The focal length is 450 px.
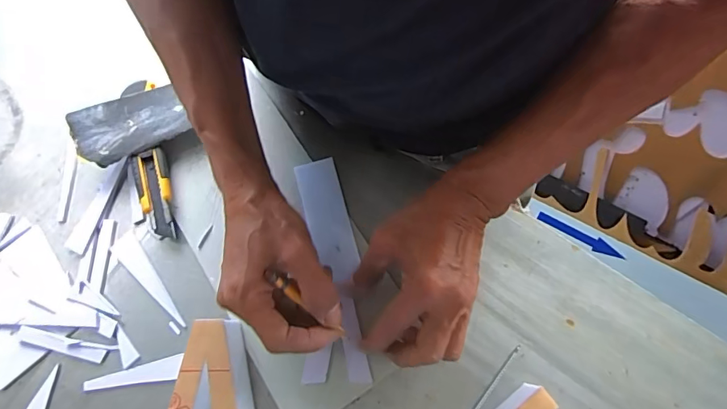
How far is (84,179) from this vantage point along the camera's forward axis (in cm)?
44.9

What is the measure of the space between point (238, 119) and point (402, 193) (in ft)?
0.59

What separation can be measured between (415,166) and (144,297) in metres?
0.28

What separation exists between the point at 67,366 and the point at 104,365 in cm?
3.3

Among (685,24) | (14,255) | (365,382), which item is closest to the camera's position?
(685,24)

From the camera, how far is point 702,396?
1.224 feet

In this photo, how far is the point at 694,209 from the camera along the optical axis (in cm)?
105.6

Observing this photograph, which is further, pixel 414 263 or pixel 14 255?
pixel 14 255

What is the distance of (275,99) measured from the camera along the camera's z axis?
18.02 inches

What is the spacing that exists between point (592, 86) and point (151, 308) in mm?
398

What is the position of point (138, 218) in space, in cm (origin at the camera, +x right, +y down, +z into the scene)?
(-21.5, 1.4, 43.0)

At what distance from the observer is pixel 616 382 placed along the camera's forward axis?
0.38m

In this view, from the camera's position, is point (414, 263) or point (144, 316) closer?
point (414, 263)

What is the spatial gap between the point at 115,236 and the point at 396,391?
0.29m

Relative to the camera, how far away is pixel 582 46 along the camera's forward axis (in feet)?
0.98

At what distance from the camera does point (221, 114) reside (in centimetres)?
33.1

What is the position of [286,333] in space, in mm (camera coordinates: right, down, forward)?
(-53, 89, 311)

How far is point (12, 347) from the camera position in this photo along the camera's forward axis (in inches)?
15.62

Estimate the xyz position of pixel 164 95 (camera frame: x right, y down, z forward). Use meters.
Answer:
(-0.196, -0.108, 0.445)

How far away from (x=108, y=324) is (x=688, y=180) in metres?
1.17

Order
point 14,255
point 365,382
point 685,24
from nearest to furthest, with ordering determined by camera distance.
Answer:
point 685,24 → point 365,382 → point 14,255

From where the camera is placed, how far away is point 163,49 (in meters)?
0.32
